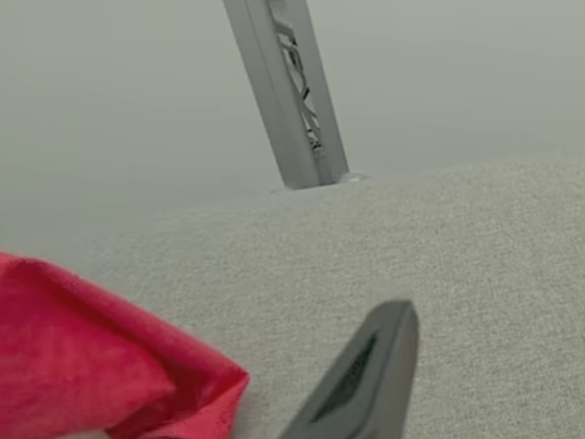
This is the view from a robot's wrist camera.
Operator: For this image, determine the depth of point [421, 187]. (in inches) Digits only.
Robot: 17.7
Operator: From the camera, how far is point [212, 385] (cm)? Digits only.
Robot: 27.8
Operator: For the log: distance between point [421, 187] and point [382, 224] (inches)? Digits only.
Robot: 2.2
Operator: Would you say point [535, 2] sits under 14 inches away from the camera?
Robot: No.
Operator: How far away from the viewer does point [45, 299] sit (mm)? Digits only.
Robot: 262
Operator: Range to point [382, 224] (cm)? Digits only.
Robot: 40.6
